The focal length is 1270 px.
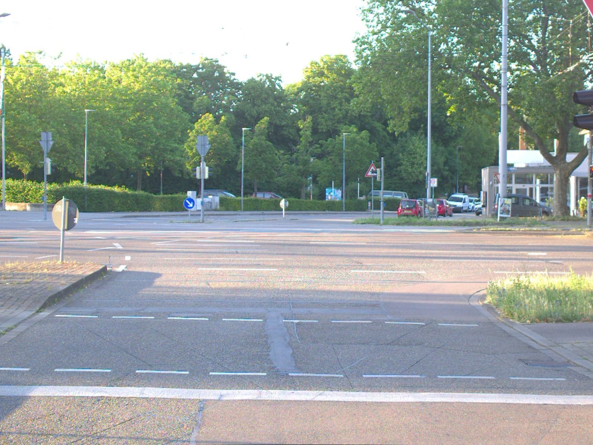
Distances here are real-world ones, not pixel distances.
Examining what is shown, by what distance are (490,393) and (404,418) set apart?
5.25 feet

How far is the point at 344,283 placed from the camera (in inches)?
887

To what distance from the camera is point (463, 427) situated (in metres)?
8.98

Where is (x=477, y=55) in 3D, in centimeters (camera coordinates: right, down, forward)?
(899, -828, 6318)

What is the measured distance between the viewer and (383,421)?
359 inches

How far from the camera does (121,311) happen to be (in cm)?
1657

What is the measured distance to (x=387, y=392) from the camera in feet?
34.8

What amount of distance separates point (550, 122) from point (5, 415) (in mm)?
61004

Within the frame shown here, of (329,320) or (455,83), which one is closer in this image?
(329,320)

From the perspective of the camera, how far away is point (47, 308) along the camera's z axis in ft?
53.5

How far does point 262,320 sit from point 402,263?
38.5 feet

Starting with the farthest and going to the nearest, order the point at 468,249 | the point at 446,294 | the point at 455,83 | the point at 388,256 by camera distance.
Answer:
1. the point at 455,83
2. the point at 468,249
3. the point at 388,256
4. the point at 446,294

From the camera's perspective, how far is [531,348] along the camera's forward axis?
46.2 feet

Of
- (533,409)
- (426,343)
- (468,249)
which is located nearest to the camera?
(533,409)

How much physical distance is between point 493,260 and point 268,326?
14011 mm

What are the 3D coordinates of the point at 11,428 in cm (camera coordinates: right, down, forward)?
(-191, 137, 852)

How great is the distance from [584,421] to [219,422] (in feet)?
8.75

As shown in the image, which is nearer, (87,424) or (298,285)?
(87,424)

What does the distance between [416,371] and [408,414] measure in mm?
2565

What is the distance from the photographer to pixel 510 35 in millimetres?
65525

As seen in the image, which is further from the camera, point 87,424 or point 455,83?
point 455,83

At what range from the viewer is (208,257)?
92.7 ft

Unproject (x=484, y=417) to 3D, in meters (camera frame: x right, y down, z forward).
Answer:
(1.38, 1.42, 9.32)
